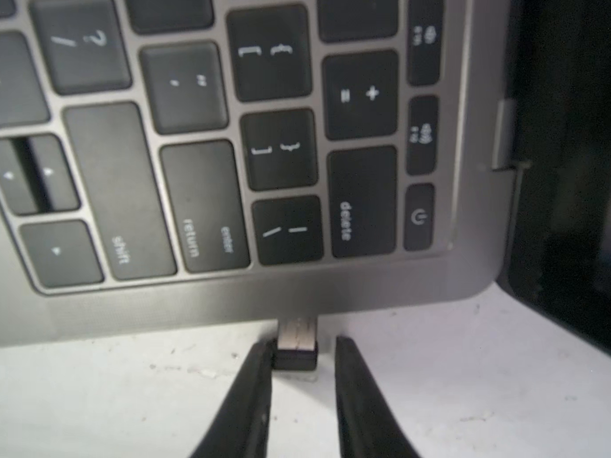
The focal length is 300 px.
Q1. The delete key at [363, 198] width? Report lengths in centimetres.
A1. 1.7 cm

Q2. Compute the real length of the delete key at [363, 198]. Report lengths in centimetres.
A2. 2.8 cm

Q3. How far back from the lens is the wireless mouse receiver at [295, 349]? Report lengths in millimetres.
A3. 93 mm

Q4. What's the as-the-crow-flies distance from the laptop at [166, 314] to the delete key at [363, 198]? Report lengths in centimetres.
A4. 6.4 cm

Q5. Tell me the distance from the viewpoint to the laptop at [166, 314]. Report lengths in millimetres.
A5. 86 mm

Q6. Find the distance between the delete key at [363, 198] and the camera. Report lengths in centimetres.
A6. 7.5 cm

